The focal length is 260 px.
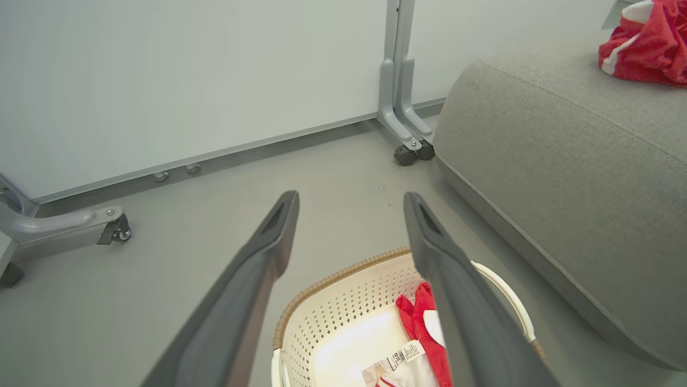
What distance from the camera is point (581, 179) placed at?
13.58 inches

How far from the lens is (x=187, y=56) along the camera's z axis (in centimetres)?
54.3

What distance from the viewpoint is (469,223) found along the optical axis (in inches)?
24.02

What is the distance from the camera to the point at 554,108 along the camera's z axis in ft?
1.224

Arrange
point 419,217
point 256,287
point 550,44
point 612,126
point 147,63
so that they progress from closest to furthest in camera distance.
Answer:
point 256,287, point 419,217, point 612,126, point 550,44, point 147,63

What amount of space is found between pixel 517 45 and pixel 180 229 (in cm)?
82.0

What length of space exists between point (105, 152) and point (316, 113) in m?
0.521

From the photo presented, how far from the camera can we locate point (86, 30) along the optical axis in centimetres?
44.8

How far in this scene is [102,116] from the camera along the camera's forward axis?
54.4cm

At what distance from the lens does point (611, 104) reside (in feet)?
1.090

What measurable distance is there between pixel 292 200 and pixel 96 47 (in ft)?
2.104

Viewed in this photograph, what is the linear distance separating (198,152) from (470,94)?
654mm

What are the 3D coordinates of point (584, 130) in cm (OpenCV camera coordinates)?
(32.4, -7.3, 34.1)

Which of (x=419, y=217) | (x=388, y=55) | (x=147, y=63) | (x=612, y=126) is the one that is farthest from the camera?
(x=388, y=55)

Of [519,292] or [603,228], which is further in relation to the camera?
[519,292]

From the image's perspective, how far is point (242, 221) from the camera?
631mm

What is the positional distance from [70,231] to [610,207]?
37.41 inches

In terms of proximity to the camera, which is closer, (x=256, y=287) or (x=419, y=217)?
(x=256, y=287)

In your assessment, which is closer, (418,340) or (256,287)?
(256,287)

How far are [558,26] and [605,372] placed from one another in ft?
3.482

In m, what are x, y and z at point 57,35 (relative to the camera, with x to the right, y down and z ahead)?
(-0.515, -0.269, 0.435)

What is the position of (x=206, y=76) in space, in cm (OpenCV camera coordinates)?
(-30.7, -24.5, 58.2)

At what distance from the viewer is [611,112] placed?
328 mm
